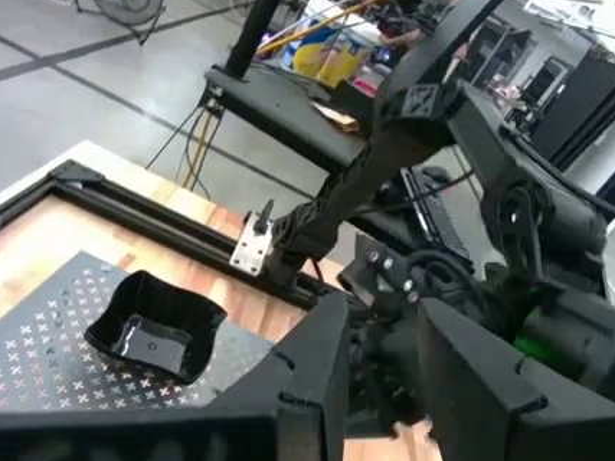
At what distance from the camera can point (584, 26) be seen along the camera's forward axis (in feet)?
12.516

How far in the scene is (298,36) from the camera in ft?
4.119

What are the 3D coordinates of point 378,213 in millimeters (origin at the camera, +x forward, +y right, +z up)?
(1069, 165, 38)

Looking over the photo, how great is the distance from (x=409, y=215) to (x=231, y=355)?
0.758 meters

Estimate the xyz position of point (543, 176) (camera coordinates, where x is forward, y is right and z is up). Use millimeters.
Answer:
(325, 172, 39)

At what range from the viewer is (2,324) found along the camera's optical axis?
35.9 cm

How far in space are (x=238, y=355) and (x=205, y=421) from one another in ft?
1.375

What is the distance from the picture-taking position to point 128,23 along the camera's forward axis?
3.744m

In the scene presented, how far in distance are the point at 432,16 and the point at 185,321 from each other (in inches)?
37.61

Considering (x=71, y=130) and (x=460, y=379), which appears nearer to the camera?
(x=460, y=379)

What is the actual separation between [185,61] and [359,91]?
3139 mm

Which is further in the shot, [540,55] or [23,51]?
[540,55]

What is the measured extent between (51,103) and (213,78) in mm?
1935

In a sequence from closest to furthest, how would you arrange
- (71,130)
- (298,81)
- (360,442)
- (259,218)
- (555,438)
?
1. (555,438)
2. (360,442)
3. (259,218)
4. (298,81)
5. (71,130)

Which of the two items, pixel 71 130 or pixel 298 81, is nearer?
pixel 298 81

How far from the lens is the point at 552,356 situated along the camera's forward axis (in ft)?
0.854

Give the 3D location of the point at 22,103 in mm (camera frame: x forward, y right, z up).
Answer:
(2462, -1427, 641)

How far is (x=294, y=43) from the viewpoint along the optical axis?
129.4 centimetres

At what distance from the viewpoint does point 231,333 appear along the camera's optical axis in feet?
1.496

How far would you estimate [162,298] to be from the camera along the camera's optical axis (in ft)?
1.351

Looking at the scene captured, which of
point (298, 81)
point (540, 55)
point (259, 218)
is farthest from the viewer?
point (540, 55)

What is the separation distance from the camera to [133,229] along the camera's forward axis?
2.432 ft

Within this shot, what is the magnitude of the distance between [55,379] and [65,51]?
329.8 cm
